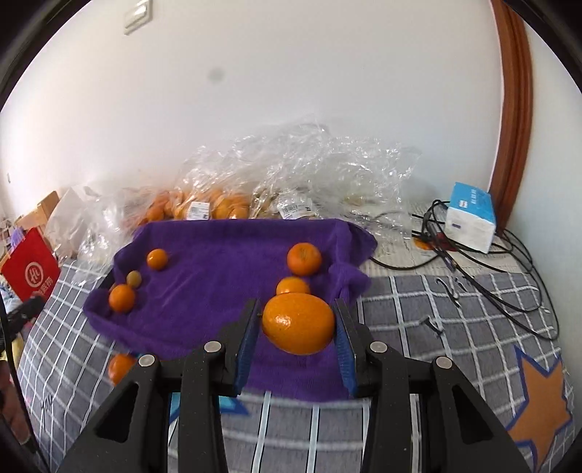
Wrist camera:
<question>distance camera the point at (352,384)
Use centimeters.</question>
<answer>6.5 cm.</answer>
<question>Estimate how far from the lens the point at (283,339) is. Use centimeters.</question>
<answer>9.6 cm.</answer>
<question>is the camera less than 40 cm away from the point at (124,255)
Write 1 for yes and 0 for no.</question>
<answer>1</answer>
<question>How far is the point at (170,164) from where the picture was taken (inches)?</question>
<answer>17.2 in.</answer>
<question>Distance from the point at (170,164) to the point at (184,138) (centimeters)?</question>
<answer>7.9 cm.</answer>
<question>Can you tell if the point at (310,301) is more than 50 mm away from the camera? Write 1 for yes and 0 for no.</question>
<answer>1</answer>
